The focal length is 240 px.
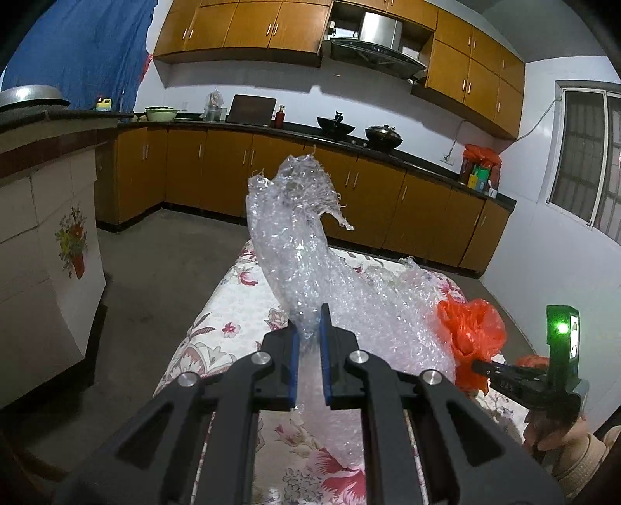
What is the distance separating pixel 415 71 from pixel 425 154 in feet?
2.766

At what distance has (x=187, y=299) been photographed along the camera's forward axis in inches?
39.67

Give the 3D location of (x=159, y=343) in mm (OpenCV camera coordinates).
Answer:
(-584, 351, 747)

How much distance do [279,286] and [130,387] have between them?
845 mm

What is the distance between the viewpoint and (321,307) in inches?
4.50

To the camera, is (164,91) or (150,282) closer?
(150,282)

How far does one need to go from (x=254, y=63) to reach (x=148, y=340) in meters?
2.378

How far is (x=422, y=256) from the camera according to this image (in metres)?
1.890

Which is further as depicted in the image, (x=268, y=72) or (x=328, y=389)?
(x=268, y=72)

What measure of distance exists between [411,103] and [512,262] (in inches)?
68.84

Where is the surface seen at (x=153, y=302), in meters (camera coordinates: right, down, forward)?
(-0.723, 0.227, 0.915)

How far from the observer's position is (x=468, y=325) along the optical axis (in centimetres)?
30.3

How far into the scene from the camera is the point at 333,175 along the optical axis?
164.9 centimetres

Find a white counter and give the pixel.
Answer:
(43, 249)

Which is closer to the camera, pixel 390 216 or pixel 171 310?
pixel 171 310

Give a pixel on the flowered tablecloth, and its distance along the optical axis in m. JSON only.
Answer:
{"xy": [233, 311], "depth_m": 0.339}

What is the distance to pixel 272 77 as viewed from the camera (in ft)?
5.835

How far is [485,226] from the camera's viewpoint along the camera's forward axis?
170.4cm

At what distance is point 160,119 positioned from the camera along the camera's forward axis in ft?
5.416
